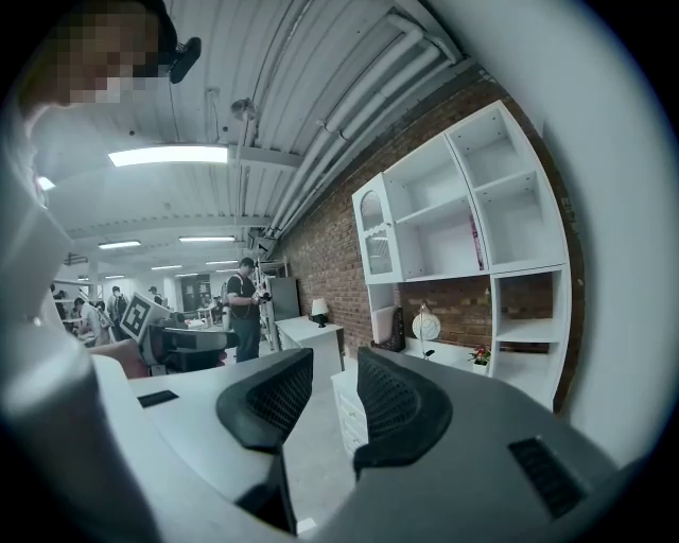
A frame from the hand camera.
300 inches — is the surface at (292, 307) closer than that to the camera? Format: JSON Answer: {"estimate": true}
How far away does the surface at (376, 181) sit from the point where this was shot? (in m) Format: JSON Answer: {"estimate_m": 0.899}
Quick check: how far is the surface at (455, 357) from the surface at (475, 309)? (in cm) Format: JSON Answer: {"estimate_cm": 30.8}
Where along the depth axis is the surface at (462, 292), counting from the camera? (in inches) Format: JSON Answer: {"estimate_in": 31.7}
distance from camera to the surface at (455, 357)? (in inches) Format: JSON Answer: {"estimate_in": 29.1}
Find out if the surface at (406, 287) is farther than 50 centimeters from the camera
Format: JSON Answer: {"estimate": true}
